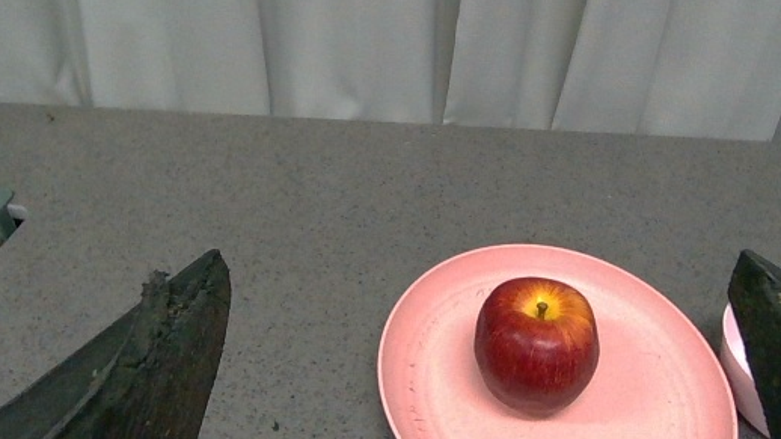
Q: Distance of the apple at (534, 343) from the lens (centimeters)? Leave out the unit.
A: 35.0
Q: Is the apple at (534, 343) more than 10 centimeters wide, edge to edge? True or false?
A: False
